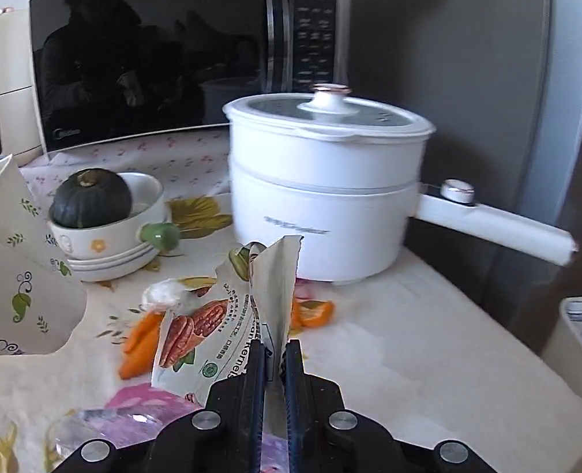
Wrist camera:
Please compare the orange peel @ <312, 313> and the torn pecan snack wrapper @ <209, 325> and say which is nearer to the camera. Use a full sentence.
Comparing the orange peel @ <312, 313> with the torn pecan snack wrapper @ <209, 325>, the nearer to the camera is the torn pecan snack wrapper.

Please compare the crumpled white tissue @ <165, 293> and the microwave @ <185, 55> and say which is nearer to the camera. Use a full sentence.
Comparing the crumpled white tissue @ <165, 293> with the microwave @ <185, 55>, the nearer to the camera is the crumpled white tissue.

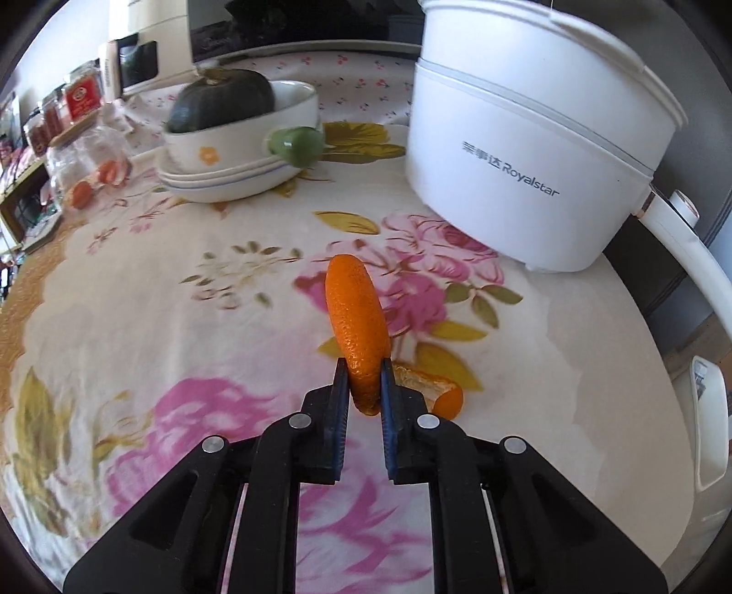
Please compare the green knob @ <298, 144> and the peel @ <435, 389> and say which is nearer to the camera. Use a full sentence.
Comparing the green knob @ <298, 144> with the peel @ <435, 389>, the nearer to the camera is the peel.

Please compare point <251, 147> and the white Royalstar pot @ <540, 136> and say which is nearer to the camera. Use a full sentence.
Comparing point <251, 147> with the white Royalstar pot @ <540, 136>, the nearer to the camera is the white Royalstar pot @ <540, 136>.

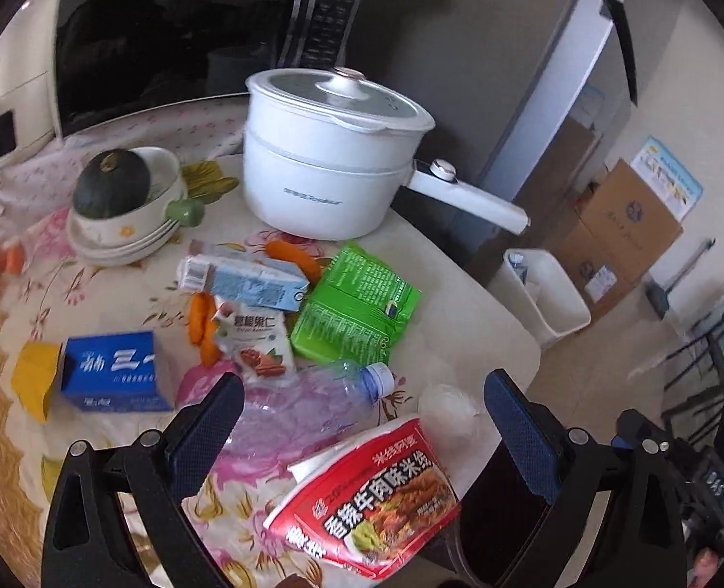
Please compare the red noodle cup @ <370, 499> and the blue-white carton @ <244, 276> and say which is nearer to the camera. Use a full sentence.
Comparing the red noodle cup @ <370, 499> with the blue-white carton @ <244, 276>, the nearer to the camera is the red noodle cup.

